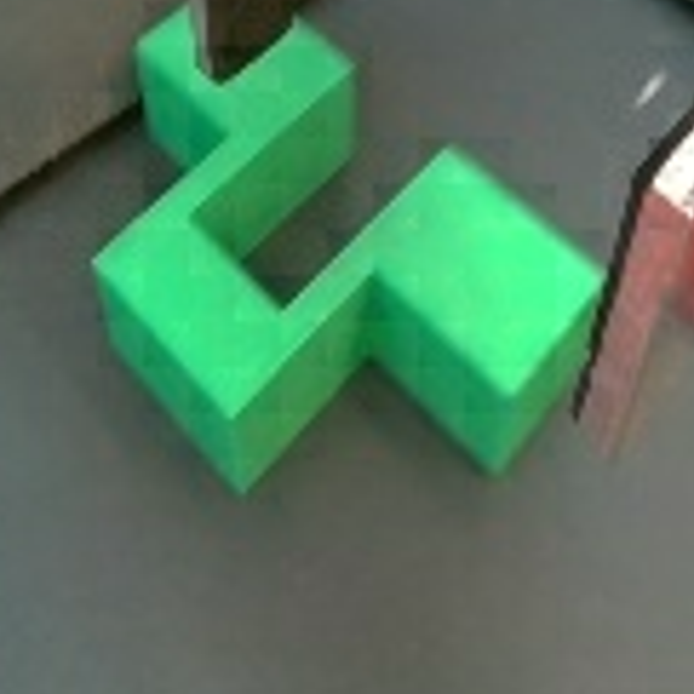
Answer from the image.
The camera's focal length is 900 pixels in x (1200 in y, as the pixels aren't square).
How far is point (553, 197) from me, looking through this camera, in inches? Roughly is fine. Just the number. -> 12
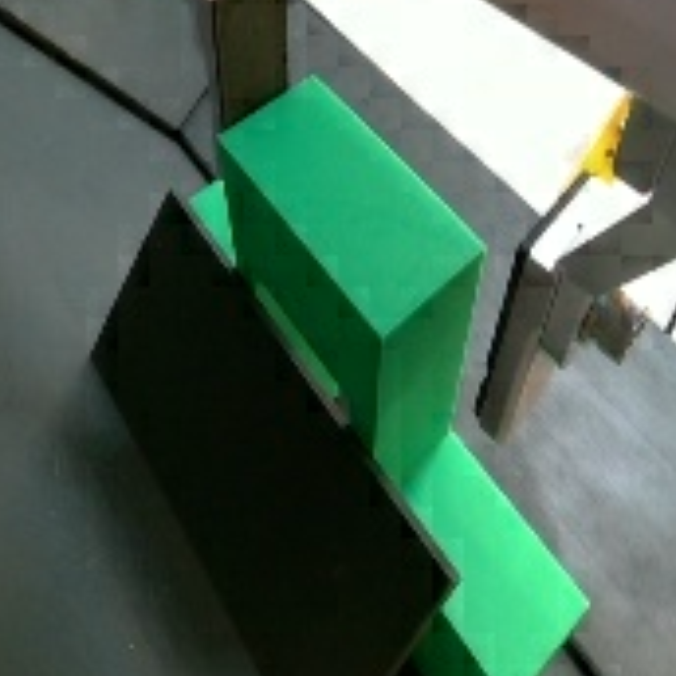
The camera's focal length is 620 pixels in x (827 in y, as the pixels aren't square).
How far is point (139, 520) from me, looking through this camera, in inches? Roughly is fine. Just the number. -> 6
